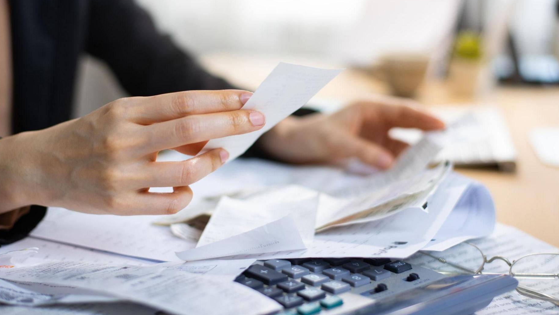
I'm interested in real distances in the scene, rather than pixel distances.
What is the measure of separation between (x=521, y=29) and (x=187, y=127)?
187 centimetres

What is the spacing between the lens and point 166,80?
105cm

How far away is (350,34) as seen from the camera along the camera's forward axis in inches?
63.0

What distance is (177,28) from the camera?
7.09 feet

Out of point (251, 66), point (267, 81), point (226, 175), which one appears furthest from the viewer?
point (251, 66)

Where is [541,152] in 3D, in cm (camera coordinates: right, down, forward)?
(48, -1, 95)

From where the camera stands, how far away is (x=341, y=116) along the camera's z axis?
34.2 inches

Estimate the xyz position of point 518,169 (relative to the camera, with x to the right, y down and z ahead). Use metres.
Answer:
(0.40, 0.02, 0.86)

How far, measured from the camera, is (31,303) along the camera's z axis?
364mm

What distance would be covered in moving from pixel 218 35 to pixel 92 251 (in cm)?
181

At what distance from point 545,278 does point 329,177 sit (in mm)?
391

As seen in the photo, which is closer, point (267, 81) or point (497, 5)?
point (267, 81)

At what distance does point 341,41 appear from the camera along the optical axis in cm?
204

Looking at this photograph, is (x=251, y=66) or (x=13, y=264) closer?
(x=13, y=264)

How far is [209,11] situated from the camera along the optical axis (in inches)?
84.7

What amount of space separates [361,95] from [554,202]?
0.72 meters

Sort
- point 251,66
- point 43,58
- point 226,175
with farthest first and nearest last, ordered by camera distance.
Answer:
point 251,66 > point 43,58 > point 226,175

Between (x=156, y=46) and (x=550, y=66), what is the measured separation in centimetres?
126

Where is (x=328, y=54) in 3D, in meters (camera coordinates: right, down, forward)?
(0.20, -0.43, 2.15)

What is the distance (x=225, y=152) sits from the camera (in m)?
0.50

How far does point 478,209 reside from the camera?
1.80 feet

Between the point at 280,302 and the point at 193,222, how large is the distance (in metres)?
0.22
